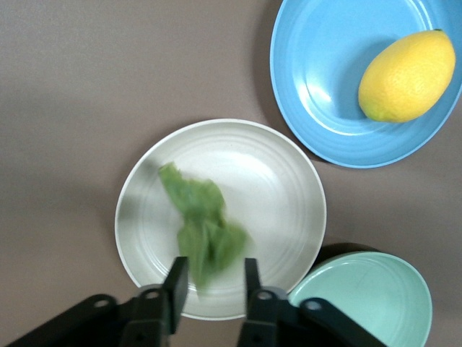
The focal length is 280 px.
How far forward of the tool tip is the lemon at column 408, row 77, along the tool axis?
The lemon at column 408, row 77 is 7.1 centimetres ahead.
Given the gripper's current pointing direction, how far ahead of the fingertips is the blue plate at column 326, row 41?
Something like 11.0 centimetres.
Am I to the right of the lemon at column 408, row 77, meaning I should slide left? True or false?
false
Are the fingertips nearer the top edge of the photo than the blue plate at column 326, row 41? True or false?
False.
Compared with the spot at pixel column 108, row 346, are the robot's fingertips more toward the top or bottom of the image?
The robot's fingertips are nearer the top of the image than the spot at pixel column 108, row 346.
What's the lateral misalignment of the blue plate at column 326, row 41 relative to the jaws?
I'd say 9.7 centimetres to the right.
